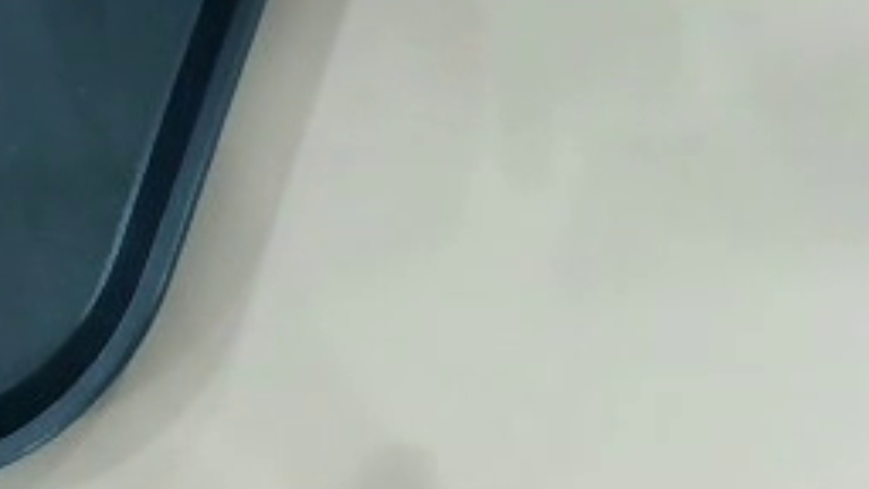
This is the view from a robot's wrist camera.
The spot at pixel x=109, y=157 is 0.0in above the table.
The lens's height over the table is 9.1in.
